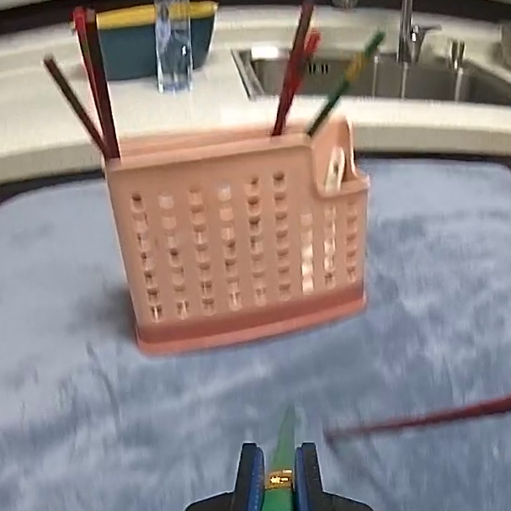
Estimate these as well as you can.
width of the pink perforated holder at pixel (x=236, y=245)? Use centimetres. Leave out the unit. 17.9
what depth is the pink perforated holder at pixel (x=236, y=245) at
Use centimetres. Leave out the unit. 35.1
What distance separates the red chopstick at pixel (x=293, y=74) from the camera? Use centimetres. Leave out the unit. 35.2
